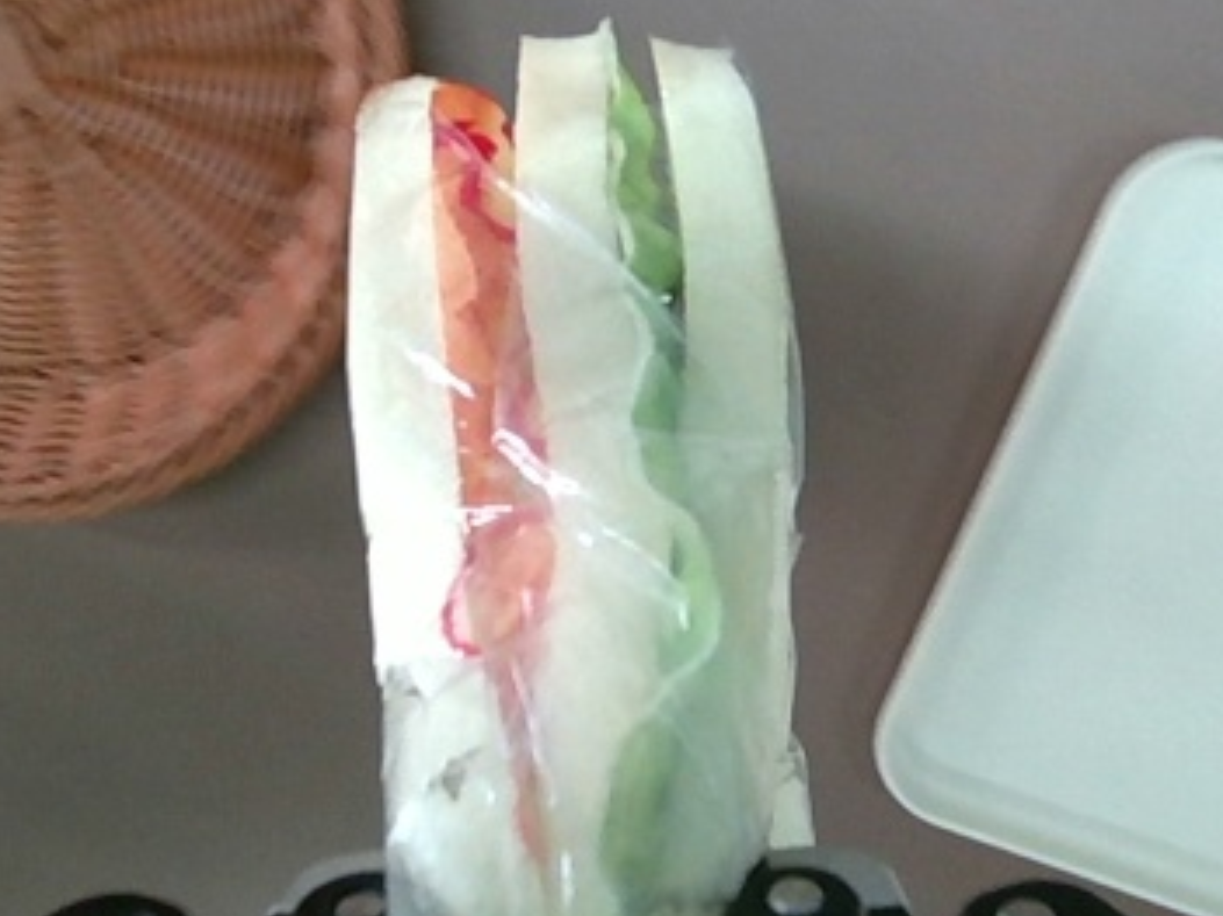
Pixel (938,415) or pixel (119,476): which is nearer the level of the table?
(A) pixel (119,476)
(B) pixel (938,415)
B
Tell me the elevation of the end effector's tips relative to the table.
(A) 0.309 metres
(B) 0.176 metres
A
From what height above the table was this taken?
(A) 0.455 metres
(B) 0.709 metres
A
